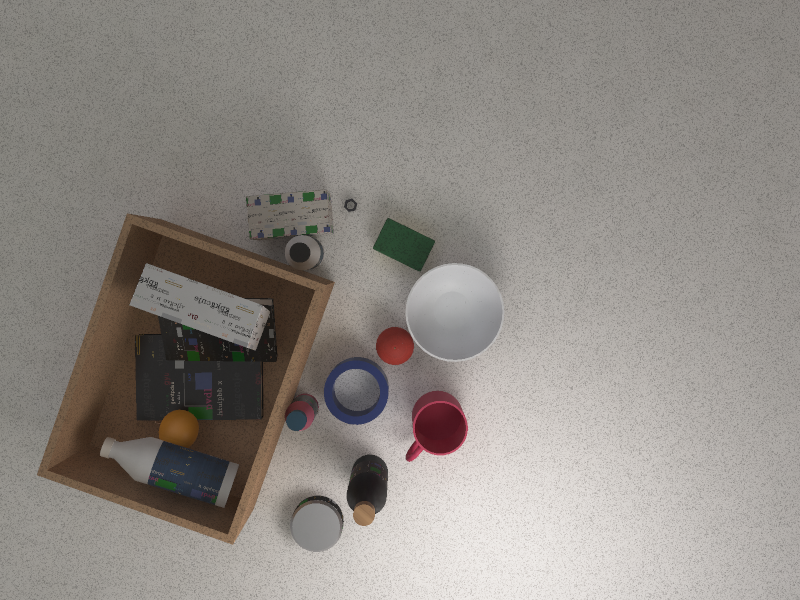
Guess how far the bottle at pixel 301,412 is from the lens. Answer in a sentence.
The distance from the camera to the bottle at pixel 301,412 comes out to 4.1 ft.
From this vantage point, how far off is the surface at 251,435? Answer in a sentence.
The estimated depth of the surface at 251,435 from the camera is 4.5 ft.
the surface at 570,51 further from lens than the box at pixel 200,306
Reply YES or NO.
YES
